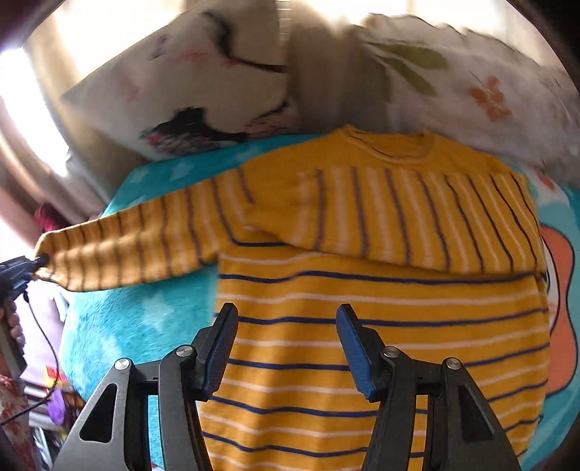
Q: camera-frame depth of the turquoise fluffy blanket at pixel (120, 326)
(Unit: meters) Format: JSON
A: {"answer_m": 0.235}
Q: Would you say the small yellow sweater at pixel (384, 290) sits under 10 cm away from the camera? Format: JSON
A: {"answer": false}
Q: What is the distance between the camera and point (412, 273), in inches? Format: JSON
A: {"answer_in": 7.3}
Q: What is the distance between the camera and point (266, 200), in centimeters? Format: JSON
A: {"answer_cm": 24.5}
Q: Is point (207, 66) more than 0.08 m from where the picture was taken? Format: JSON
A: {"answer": true}
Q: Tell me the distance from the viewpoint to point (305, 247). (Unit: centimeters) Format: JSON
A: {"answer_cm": 20.8}
